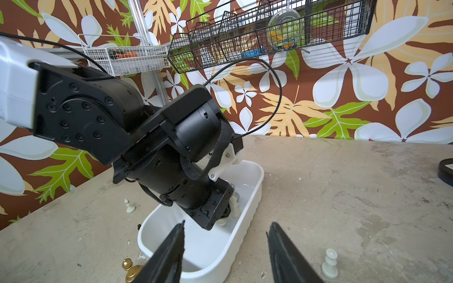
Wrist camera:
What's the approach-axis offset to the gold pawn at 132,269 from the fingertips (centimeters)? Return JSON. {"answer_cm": 8.1}
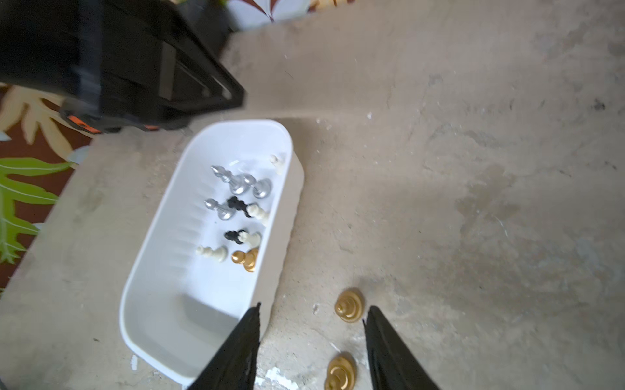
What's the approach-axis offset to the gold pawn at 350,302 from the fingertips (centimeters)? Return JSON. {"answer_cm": 7.8}
